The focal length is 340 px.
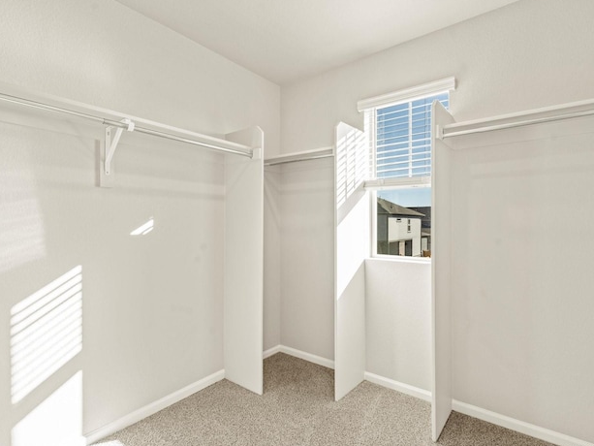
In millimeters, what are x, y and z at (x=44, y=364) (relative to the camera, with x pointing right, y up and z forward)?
(-1280, -714, 1719)

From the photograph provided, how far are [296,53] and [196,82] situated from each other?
2.59 feet

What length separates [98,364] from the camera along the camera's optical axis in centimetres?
193

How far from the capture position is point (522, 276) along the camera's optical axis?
198 centimetres

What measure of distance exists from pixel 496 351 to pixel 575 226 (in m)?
0.86

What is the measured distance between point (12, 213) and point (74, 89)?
2.38ft

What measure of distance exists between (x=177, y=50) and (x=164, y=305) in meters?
1.74

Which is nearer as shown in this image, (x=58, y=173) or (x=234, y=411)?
(x=58, y=173)

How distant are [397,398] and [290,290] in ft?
4.14

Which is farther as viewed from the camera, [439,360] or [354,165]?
[354,165]

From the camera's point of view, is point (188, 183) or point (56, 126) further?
point (188, 183)

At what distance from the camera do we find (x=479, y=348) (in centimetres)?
214

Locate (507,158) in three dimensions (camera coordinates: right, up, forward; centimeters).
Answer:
(126, 38, 202)

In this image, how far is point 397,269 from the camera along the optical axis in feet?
8.15

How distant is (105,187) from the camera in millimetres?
1949

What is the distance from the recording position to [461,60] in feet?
7.21

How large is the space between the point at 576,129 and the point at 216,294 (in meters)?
2.49

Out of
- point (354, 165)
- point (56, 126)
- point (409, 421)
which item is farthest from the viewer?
point (354, 165)

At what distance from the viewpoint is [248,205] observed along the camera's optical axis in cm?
248

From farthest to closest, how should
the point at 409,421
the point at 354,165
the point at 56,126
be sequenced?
the point at 354,165
the point at 409,421
the point at 56,126

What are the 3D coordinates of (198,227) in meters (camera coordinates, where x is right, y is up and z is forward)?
(-0.72, -0.03, 2.48)

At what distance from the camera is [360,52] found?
2.58 metres

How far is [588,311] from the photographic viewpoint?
1788 millimetres
